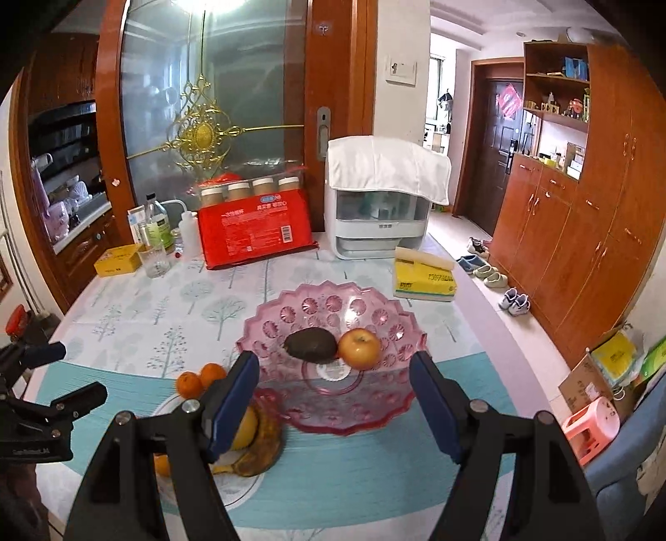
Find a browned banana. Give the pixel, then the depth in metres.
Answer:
[258, 456], 0.252 metres

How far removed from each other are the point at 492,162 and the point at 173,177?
3.107 meters

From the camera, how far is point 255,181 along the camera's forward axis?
0.585 m

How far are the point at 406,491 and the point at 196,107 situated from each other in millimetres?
967

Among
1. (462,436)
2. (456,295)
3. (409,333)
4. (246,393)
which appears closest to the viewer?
(462,436)

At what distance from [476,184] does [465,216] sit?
484 mm

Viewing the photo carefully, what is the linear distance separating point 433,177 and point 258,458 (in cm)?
62.4

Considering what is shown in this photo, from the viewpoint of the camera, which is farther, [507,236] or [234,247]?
[507,236]

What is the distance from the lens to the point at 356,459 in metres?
0.277

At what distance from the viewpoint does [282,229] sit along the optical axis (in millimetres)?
620

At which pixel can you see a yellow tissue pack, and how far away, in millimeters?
[425, 281], 505 millimeters

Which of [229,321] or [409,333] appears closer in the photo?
[409,333]

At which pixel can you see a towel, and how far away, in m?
(388, 165), 0.499 m

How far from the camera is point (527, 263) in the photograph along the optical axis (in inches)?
61.74

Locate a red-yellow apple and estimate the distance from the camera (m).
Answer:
[359,348], 0.359 m

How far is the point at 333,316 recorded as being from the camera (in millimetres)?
451

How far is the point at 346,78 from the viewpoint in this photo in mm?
508

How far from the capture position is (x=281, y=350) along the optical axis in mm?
394

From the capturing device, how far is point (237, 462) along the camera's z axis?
244 mm

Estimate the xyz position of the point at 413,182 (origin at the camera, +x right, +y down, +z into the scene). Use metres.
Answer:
(0.175, -0.231, 0.509)

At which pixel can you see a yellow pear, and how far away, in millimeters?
(246, 429), 260 millimeters

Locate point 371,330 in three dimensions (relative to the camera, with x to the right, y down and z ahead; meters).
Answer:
(0.064, 0.074, 0.429)

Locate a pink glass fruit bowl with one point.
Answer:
(291, 312)
